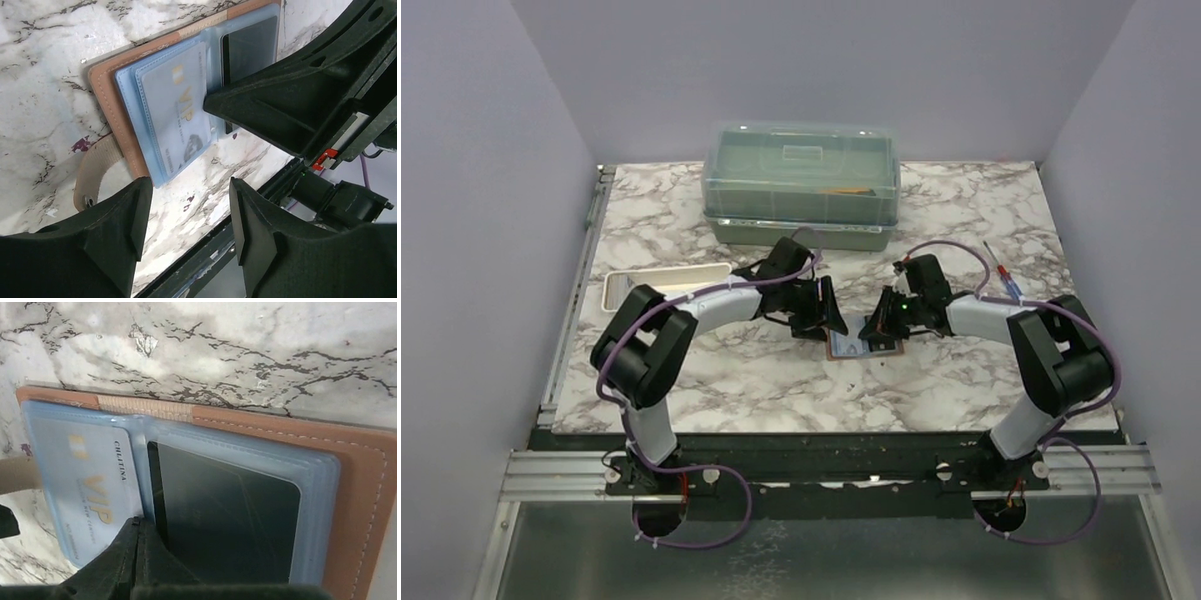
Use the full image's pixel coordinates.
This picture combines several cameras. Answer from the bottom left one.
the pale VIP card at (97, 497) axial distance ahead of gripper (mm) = 13
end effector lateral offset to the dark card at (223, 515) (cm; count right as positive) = 3
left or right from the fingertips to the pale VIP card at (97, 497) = left
